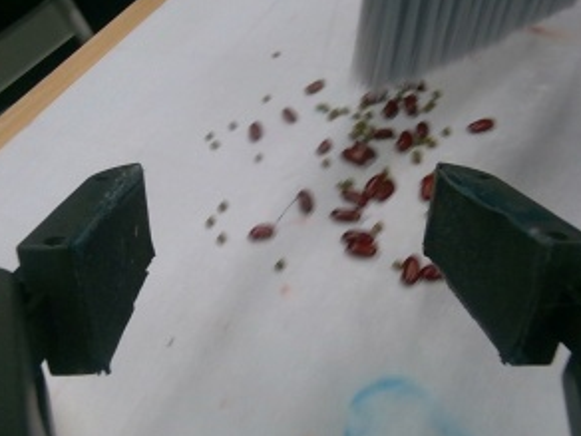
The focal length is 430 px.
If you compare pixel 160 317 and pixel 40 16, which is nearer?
pixel 160 317

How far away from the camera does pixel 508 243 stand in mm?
85

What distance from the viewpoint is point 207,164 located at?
29.3 centimetres

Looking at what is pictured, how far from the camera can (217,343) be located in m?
0.210

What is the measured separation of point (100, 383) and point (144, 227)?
14.7 centimetres

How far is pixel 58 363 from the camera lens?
7.7 centimetres

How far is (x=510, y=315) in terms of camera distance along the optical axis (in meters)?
0.086

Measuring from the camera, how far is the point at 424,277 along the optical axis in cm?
20.6

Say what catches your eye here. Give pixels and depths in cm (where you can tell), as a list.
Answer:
- faint blue ring (400, 425)
- bristles (452, 20): 22.6 cm
- beans (385, 190): 24.1 cm

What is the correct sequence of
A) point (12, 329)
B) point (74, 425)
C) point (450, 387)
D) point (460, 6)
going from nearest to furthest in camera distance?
point (12, 329)
point (450, 387)
point (74, 425)
point (460, 6)

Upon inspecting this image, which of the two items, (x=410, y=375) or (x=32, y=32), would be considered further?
(x=32, y=32)

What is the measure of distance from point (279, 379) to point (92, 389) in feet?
0.315

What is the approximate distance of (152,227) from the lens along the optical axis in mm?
268

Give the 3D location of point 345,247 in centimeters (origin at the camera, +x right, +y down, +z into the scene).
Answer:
(2.8, 1.6, 22.7)

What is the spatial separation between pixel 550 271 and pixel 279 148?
222 millimetres

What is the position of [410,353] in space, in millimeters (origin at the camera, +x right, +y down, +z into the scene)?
(51, 58, 187)

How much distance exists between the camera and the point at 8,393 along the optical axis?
0.050 m

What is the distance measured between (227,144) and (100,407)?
18.0 centimetres
